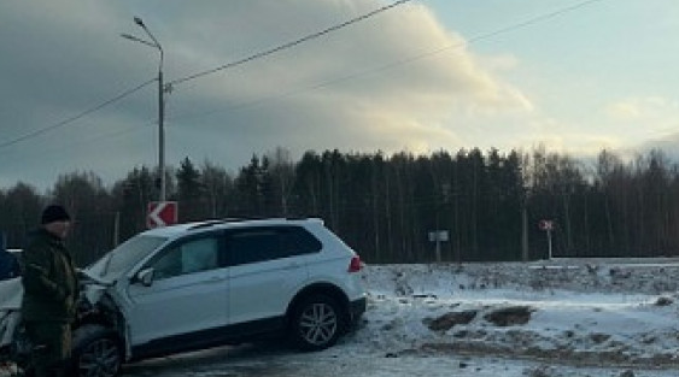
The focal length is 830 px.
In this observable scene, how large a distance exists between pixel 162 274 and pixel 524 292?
12235 millimetres

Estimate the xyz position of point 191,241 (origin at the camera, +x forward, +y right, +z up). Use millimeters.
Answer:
(11257, -1956, -703)

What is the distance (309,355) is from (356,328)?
1.26 m

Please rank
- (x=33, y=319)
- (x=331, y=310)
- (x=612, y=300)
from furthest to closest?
(x=612, y=300) > (x=331, y=310) > (x=33, y=319)

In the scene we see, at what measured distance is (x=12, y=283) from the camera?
12.4 m

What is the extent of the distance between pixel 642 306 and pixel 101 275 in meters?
7.35

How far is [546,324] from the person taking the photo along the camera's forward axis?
36.7 ft

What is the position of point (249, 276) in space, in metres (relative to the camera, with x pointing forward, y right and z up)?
(11.34, -1.20, -1.18)

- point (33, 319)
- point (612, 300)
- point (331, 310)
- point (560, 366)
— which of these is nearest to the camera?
point (33, 319)

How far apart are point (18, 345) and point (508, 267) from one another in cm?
2390

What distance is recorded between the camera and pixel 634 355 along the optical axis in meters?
9.77

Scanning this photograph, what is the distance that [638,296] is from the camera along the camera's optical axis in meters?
18.3

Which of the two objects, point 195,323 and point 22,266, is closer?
point 22,266

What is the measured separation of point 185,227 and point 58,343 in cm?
362

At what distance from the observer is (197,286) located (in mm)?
11034

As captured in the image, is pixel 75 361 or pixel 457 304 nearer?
pixel 75 361

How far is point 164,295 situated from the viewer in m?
10.8

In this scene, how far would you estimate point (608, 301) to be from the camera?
16.1 m

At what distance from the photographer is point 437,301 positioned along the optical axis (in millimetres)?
13682

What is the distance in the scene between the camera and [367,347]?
11.7 m

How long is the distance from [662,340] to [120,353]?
6624 mm

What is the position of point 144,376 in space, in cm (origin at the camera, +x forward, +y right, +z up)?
(1062, -241, -233)
